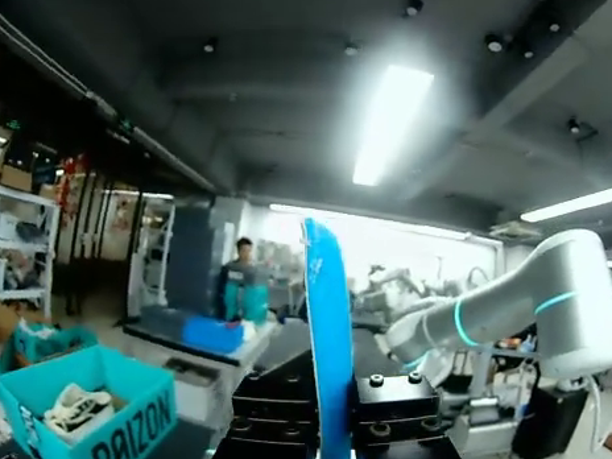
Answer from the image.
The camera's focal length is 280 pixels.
From the camera's viewpoint, the farther of the spot at pixel (x=125, y=422) and the spot at pixel (x=267, y=127) is the spot at pixel (x=267, y=127).
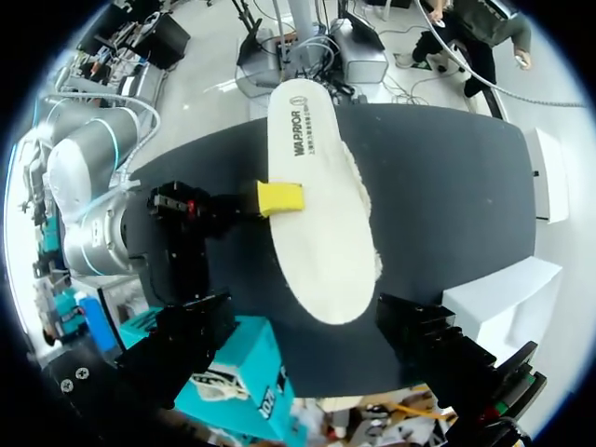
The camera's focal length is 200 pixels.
From the camera's viewpoint, the farther of the spot at pixel (x=337, y=339) and the spot at pixel (x=283, y=113) is the spot at pixel (x=337, y=339).
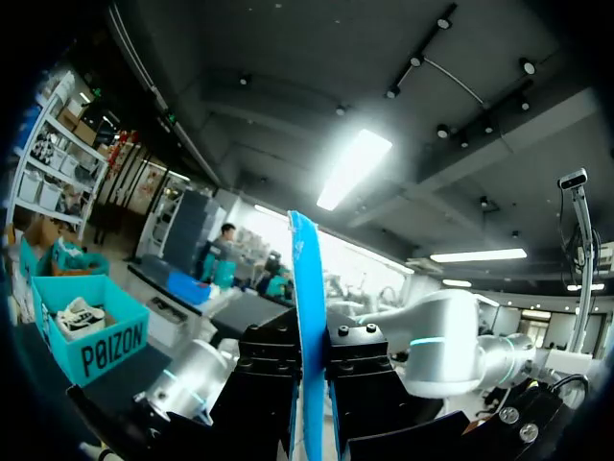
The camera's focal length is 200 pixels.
From the camera's viewpoint, the farther of the spot at pixel (x=419, y=272) and the spot at pixel (x=419, y=114) is the spot at pixel (x=419, y=272).
